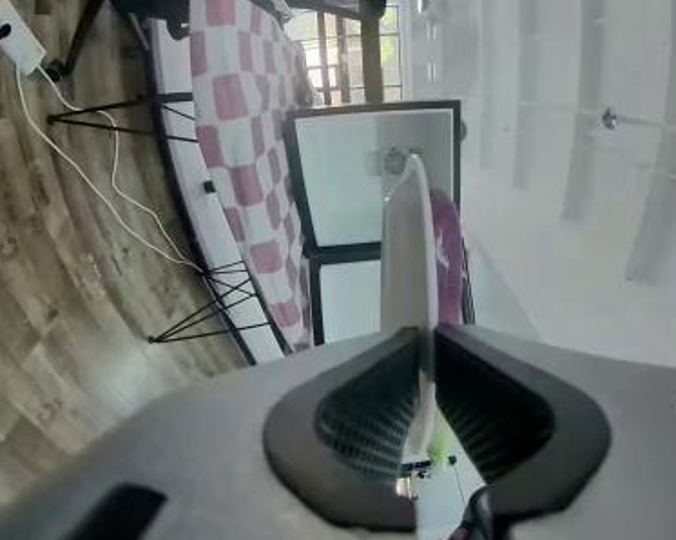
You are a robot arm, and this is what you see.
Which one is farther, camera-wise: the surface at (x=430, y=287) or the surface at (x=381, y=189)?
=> surface at (x=381, y=189)
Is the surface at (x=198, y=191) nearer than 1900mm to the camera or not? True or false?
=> true
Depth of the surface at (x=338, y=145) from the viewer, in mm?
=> 895
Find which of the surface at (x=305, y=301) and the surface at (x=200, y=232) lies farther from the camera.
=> surface at (x=200, y=232)
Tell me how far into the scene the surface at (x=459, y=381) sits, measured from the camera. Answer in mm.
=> 93
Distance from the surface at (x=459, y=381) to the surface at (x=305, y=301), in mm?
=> 768
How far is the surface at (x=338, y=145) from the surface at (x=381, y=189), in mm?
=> 226
